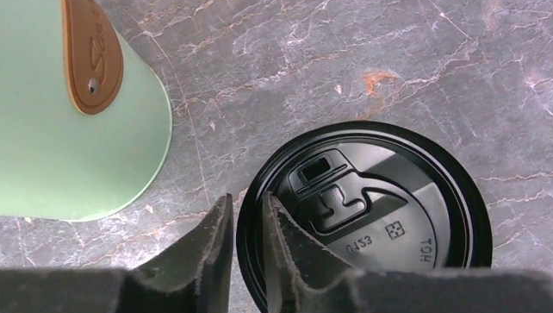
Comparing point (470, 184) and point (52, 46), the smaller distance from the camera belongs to point (52, 46).
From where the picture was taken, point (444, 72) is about 21 centimeters away.
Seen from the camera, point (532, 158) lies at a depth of 20 centimeters.
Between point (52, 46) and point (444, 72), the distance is 19 centimeters.
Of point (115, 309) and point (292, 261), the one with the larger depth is point (292, 261).
